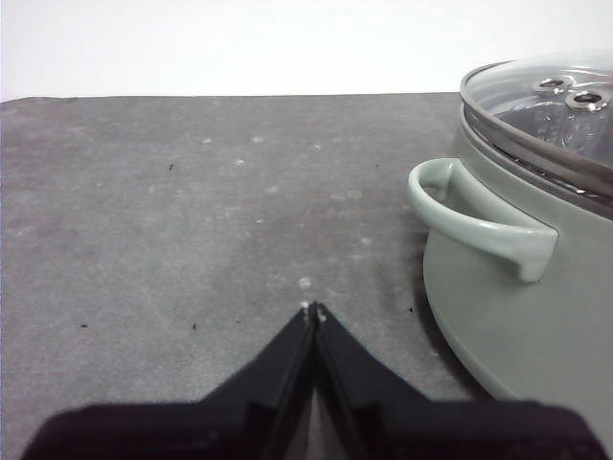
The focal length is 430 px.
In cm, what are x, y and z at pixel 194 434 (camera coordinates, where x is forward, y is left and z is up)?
(5.2, 1.4, -2.4)

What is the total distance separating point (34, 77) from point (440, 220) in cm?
77.0

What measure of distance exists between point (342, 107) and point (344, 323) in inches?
18.49

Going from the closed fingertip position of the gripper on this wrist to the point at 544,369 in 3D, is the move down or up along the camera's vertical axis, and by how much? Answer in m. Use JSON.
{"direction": "down", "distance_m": 0.032}

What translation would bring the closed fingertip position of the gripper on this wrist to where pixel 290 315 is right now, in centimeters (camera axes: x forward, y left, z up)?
(16.7, 1.6, -3.2)

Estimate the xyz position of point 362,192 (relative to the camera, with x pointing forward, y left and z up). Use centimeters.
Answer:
(45.1, -5.1, 4.0)

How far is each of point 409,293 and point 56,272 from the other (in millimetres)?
269

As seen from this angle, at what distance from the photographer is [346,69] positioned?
737 mm

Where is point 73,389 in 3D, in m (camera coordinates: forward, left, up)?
(0.249, 0.137, -0.091)

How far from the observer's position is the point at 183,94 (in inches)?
29.13

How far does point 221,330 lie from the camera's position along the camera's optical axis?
0.288 meters

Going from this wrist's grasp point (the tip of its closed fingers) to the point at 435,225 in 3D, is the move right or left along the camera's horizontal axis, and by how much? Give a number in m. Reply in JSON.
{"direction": "right", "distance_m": 0.050}

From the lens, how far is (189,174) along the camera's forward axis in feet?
1.590

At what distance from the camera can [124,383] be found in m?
0.253

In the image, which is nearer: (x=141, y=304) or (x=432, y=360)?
(x=432, y=360)

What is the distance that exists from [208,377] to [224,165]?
299mm

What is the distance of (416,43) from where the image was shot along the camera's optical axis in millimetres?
723

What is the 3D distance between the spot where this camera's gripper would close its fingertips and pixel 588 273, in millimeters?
104

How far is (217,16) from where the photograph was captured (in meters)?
0.678

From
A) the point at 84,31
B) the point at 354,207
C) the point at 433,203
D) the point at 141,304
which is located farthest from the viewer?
the point at 84,31

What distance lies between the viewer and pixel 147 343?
278 millimetres

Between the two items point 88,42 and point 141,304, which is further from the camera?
point 88,42

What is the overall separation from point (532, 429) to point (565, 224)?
12.8 cm

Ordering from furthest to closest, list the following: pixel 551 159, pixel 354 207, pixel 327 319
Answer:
pixel 354 207
pixel 551 159
pixel 327 319

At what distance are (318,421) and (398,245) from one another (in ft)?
0.582

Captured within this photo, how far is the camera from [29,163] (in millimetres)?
508

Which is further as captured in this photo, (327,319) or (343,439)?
(327,319)
